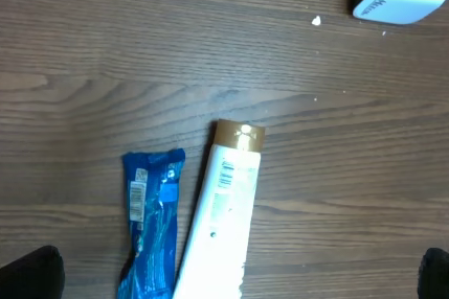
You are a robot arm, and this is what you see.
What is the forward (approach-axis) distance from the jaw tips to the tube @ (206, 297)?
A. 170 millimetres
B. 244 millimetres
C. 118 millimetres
A
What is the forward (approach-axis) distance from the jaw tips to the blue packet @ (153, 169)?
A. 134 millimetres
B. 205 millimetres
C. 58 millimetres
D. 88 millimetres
B
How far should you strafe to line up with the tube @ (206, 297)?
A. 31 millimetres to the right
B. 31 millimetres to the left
B
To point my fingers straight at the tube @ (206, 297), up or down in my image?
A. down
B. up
A
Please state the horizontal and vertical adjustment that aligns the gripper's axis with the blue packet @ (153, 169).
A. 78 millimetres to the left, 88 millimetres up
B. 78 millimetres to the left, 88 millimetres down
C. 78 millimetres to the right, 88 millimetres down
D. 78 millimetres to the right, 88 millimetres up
B
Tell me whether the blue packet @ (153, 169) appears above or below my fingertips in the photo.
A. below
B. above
B
